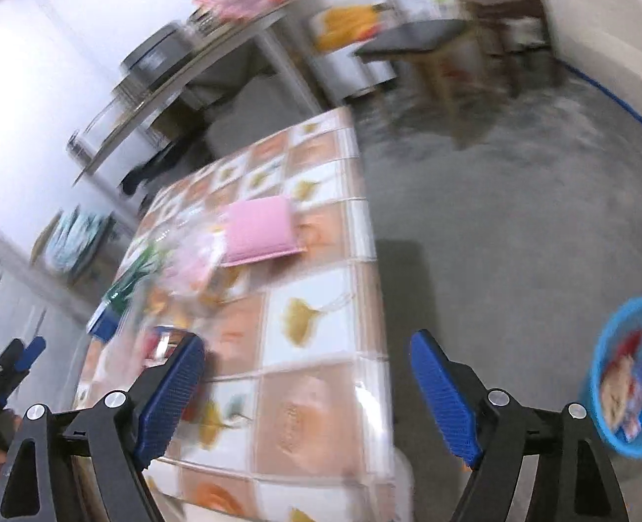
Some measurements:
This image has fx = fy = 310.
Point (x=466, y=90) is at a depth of 1128 mm.
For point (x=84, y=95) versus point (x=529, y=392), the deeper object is point (x=84, y=95).
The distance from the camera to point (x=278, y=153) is 521 mm.
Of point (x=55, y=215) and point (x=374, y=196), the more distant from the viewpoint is point (x=55, y=215).
